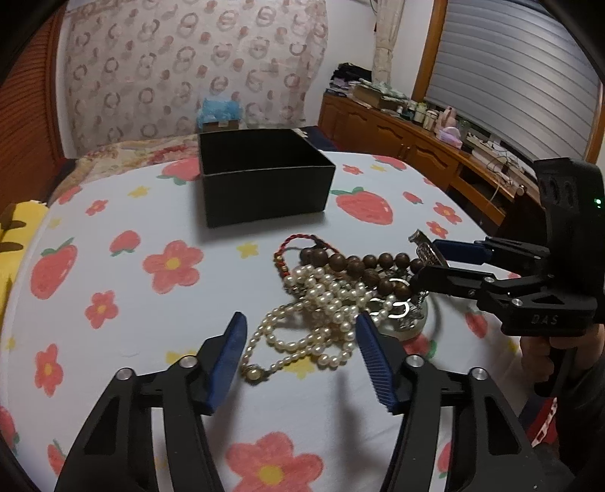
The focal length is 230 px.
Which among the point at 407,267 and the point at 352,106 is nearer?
the point at 407,267

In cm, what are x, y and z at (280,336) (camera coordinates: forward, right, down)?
(15.0, -1.5, 5.3)

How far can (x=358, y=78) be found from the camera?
5.188 feet

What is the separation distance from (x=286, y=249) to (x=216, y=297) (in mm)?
76

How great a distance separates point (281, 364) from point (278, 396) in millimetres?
21

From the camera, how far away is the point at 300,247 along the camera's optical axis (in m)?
0.21

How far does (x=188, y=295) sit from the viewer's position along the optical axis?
6.22 inches

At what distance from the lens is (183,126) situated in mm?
1591

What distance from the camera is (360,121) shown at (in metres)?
1.59

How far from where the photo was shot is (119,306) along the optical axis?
0.14m

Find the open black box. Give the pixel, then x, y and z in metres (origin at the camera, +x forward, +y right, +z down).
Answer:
(265, 182), at (0.195, -0.033, -0.066)

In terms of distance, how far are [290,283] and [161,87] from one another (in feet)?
6.83

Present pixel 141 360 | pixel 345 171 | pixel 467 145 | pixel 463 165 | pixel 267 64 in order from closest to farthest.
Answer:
pixel 141 360
pixel 345 171
pixel 463 165
pixel 467 145
pixel 267 64

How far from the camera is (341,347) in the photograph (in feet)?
0.49

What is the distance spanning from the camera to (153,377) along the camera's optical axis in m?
0.07

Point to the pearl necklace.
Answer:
(321, 307)

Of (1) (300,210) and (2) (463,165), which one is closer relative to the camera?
(1) (300,210)

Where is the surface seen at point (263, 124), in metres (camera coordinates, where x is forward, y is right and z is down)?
(1.873, -0.359, -1.220)

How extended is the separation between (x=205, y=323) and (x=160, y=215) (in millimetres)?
140
